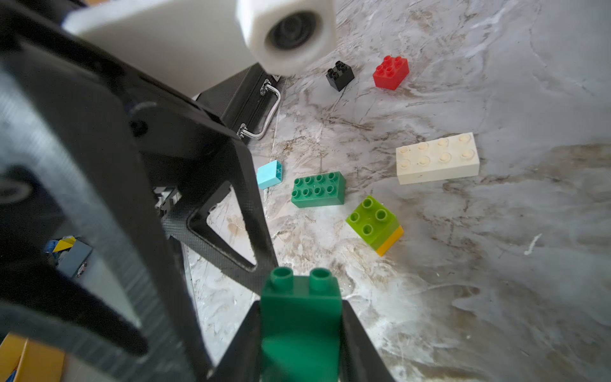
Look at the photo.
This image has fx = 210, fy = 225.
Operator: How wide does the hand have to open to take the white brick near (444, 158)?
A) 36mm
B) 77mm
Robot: A)
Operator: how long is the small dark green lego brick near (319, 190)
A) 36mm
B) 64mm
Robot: B)
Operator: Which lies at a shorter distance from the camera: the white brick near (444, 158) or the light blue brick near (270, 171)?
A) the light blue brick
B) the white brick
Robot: B)
